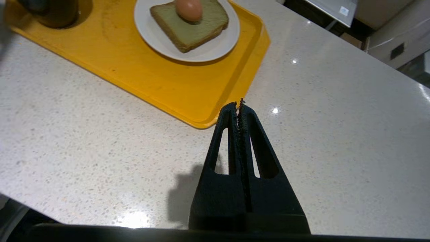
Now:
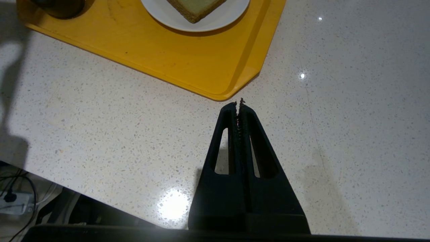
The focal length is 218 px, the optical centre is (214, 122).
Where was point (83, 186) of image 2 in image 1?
[43, 203]
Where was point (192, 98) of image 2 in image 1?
[173, 123]
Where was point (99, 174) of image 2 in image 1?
[64, 192]
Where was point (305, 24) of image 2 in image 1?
[283, 69]
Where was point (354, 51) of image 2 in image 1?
[323, 98]
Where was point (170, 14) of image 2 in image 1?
[162, 41]
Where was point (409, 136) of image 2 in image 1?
[364, 179]
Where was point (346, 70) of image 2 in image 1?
[315, 114]
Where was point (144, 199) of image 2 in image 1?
[110, 222]
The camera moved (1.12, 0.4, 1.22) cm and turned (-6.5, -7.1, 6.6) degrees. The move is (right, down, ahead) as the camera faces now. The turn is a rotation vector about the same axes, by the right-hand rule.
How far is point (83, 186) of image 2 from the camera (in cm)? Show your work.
In image 1: (43, 203)
Lens distortion: small
Without the rotation = (43, 203) rotated by (6.5, 7.1, -6.6) degrees = (96, 186)
Disparity in x = 96 - 83 = 13 px
Pixels from centre = 96 - 214 = -118 px
Depth = (focal length * move right - pixels from centre * move ahead) / disparity = (218 * 1.12 - (-118) * 1.22) / 13 = (244.16 - (-143.96)) / 13 = 388.12 / 13 = 29.9 cm
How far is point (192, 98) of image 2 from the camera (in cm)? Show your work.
In image 1: (173, 123)
Lens distortion: small
Without the rotation = (173, 123) rotated by (6.5, 7.1, -6.6) degrees = (199, 102)
Disparity in x = 199 - 192 = 7 px, too small to triangulate
Depth ≈ 34.7 cm
